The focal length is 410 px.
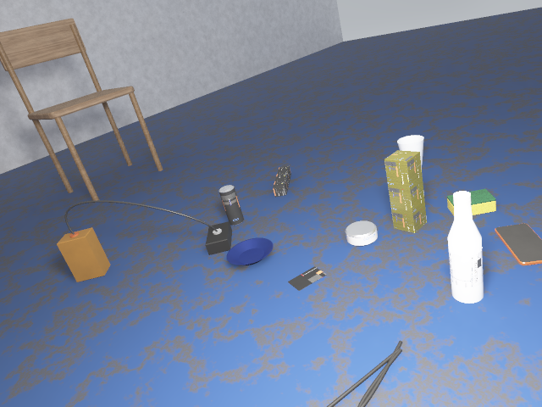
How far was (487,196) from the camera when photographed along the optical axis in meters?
1.10

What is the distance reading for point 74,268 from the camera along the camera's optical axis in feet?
4.25

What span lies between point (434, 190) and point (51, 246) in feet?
4.80

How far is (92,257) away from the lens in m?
1.28

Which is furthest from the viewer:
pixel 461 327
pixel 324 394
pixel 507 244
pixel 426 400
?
pixel 507 244

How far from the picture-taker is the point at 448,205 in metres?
1.16

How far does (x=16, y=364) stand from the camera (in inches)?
39.85

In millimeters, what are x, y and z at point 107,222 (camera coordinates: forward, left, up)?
(1734, 691, -81)

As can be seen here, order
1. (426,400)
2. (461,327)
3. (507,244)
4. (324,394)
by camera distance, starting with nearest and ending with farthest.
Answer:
(426,400), (324,394), (461,327), (507,244)

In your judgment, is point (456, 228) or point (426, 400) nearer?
point (426, 400)

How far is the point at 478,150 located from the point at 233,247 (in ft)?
3.10

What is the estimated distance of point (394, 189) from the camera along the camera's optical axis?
3.541ft

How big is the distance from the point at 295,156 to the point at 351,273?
3.219 feet

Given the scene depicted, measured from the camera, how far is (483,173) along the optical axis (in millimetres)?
1305

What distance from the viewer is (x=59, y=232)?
5.797ft

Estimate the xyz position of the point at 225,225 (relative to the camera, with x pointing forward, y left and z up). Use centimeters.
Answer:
(133.5, 14.8, -7.0)

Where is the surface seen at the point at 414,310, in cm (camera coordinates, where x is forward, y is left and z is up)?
(84.4, -29.6, -22.1)

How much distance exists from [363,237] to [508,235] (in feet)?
1.11

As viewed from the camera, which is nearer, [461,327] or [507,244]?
[461,327]

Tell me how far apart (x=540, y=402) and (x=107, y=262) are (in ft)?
3.94

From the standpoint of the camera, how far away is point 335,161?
67.68 inches

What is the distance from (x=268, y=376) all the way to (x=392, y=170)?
23.23 inches
